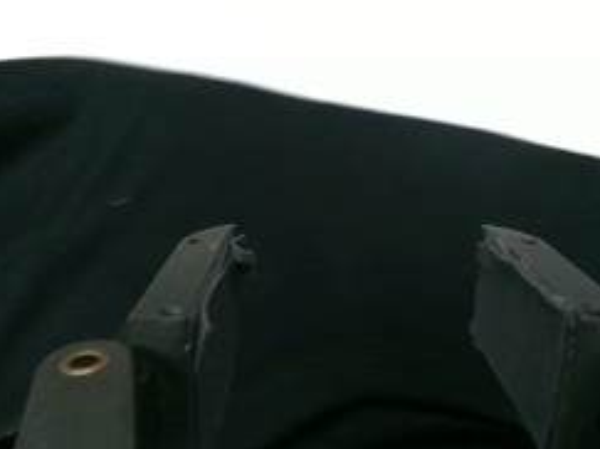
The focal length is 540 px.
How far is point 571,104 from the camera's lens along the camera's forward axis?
0.212 metres

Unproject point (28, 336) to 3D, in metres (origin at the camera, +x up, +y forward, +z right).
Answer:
(-0.036, 0.174, -0.088)

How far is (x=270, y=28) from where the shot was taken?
262 mm

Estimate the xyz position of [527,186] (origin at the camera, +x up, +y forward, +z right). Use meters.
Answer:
(0.014, 0.192, 0.082)

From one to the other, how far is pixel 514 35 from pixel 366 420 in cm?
18.2

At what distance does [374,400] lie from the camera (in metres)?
0.155

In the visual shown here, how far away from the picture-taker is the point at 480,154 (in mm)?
202

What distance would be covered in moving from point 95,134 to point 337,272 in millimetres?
118

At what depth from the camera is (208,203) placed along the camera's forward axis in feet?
0.663

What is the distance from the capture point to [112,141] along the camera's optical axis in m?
0.219

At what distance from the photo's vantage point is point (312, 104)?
8.87 inches

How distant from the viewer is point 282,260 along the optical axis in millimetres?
185

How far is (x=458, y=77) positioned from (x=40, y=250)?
17.9 cm

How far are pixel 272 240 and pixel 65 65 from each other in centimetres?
13.5

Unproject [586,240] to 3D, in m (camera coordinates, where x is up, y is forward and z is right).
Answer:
(-0.005, 0.177, 0.096)

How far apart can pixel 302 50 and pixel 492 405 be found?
0.571 feet

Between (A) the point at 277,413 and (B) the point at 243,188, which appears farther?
(B) the point at 243,188

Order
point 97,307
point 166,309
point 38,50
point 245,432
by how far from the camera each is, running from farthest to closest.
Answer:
1. point 38,50
2. point 97,307
3. point 245,432
4. point 166,309

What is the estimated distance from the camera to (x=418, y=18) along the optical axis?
0.253 meters

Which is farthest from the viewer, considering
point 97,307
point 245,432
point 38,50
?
point 38,50

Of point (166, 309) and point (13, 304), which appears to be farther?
point (13, 304)

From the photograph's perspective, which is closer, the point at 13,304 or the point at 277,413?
the point at 277,413

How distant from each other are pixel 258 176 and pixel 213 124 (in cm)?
3.4
